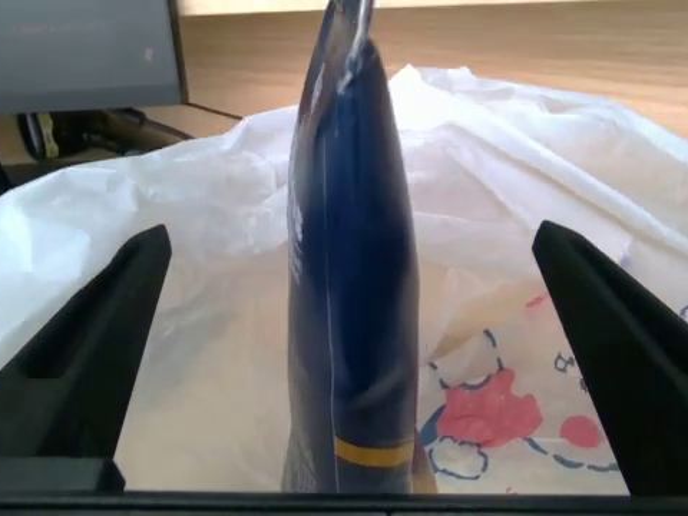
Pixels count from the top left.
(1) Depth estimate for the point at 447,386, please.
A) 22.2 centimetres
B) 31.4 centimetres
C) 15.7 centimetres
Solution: A) 22.2 centimetres
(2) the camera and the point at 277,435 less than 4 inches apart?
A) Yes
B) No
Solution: B) No
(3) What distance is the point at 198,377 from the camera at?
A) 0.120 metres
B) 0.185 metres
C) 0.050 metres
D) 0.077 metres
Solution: B) 0.185 metres
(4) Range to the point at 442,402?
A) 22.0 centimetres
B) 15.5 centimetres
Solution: A) 22.0 centimetres
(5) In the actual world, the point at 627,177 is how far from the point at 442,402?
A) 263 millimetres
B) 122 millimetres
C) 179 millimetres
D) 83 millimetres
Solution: B) 122 millimetres
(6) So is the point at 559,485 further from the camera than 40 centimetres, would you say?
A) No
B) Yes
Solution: A) No
